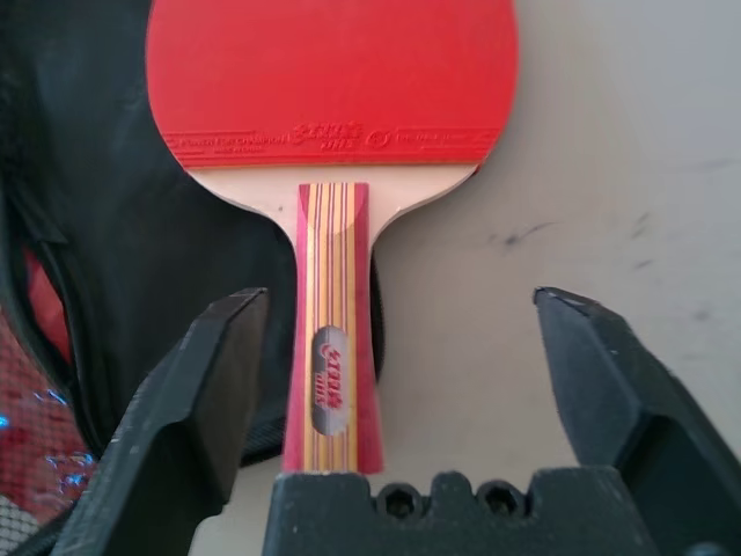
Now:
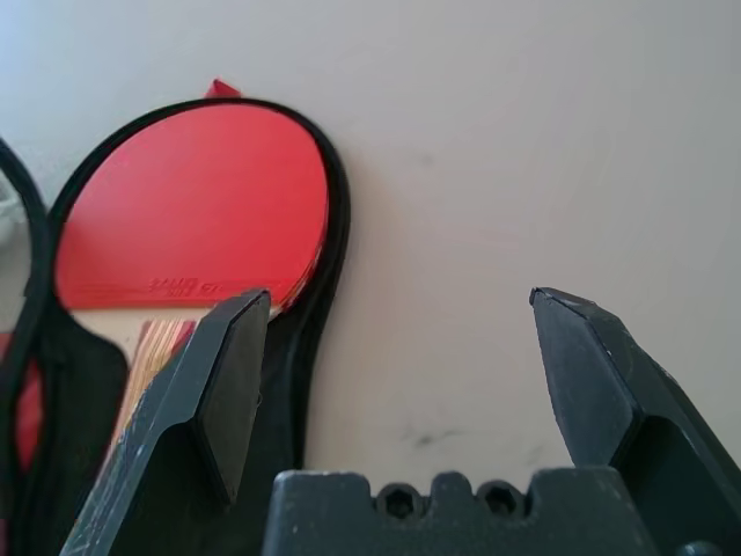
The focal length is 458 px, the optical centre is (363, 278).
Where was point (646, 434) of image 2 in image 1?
on the gripper
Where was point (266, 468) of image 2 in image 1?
hidden
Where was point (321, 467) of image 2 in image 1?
[396, 298]
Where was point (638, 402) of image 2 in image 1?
on the gripper
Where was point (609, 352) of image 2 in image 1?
on the gripper
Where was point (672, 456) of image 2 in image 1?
on the gripper
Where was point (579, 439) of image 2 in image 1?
on the gripper
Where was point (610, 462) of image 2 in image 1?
on the gripper
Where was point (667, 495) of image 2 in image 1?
on the gripper
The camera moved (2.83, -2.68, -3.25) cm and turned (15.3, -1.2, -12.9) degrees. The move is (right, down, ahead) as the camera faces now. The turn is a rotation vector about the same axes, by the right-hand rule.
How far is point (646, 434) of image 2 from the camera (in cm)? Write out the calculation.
Same point in image 1: it moves with the camera, so can't triangulate
Depth ≈ 7.6 cm
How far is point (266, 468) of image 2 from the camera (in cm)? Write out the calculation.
Same point in image 1: hidden, so can't triangulate
Depth ≈ 19.3 cm
